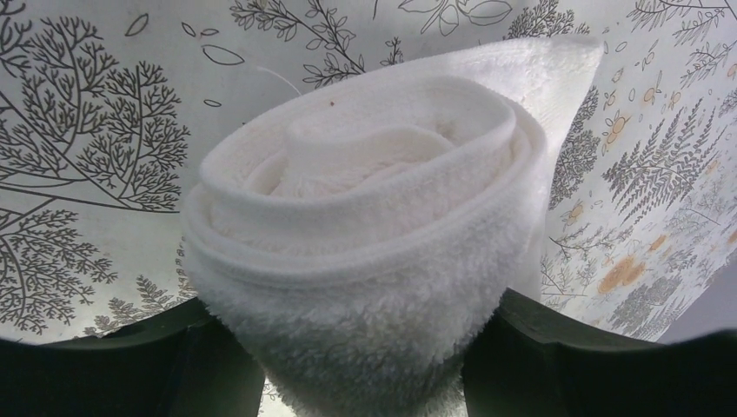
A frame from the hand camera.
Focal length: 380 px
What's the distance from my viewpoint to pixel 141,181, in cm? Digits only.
11.3
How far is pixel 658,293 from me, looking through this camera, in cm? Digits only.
46.3
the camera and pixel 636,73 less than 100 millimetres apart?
nope
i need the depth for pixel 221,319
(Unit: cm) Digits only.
8.6
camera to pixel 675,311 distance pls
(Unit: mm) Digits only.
570
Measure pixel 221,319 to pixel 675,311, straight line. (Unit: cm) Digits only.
71.2
